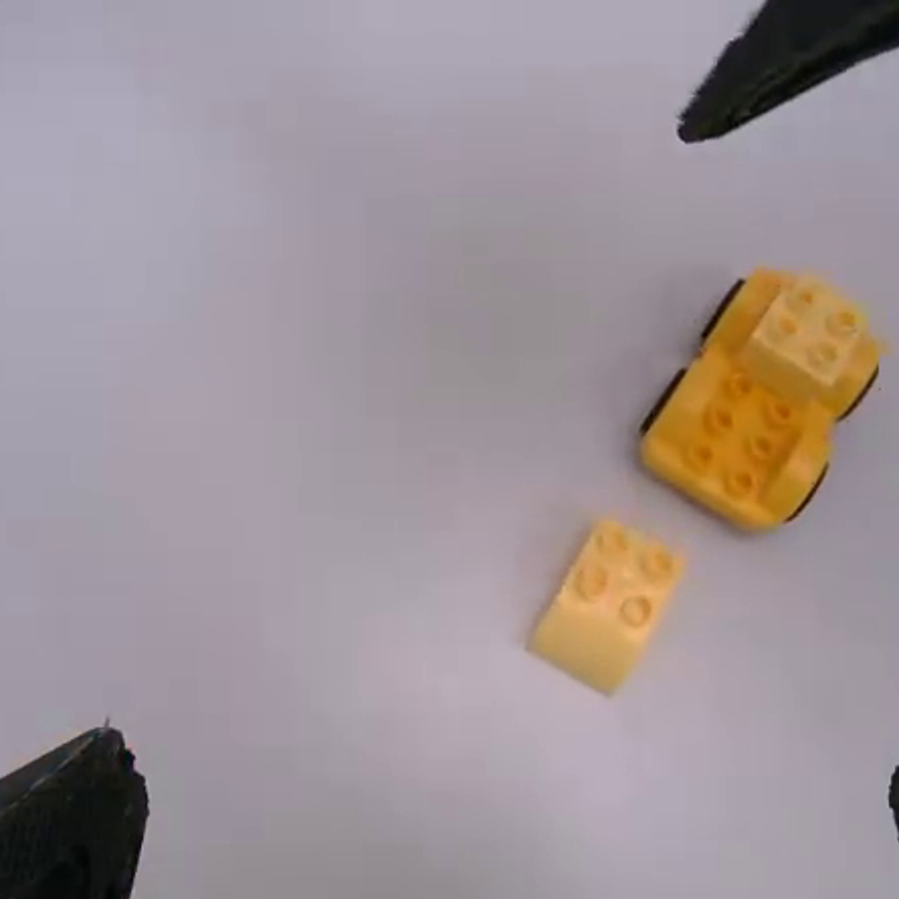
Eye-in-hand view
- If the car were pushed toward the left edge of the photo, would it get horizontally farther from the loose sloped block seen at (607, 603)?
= no
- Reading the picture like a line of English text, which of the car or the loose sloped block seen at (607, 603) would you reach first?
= the loose sloped block
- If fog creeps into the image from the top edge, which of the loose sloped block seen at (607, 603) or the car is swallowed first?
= the car
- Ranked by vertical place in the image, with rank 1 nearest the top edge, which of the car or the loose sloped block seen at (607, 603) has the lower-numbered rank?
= the car
